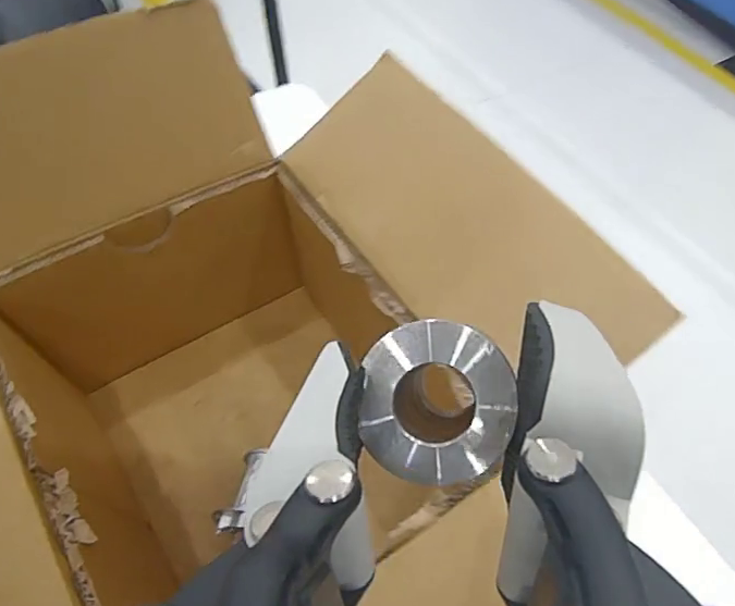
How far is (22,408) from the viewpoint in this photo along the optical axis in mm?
330

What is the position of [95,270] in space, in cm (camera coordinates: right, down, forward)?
(-19.8, -2.0, 42.0)

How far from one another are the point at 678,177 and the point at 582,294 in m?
1.50

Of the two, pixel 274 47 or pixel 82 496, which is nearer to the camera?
pixel 82 496

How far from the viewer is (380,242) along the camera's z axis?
37.1cm

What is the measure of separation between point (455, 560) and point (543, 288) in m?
0.16

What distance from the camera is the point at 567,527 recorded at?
73mm

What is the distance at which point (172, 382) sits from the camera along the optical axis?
492mm

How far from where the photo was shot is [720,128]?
5.375ft

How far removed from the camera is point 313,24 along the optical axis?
195.1 cm

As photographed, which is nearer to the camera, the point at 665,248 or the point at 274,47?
the point at 274,47

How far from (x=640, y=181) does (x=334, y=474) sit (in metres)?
1.68

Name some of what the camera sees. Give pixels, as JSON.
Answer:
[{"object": "silver metal ring", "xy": [487, 371]}]

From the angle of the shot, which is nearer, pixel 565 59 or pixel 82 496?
pixel 82 496

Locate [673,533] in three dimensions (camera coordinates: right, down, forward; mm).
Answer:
(250, 197, 395)

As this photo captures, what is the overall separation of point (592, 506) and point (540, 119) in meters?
1.79

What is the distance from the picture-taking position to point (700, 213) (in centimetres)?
141.9

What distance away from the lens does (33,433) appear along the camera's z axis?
32.0 centimetres
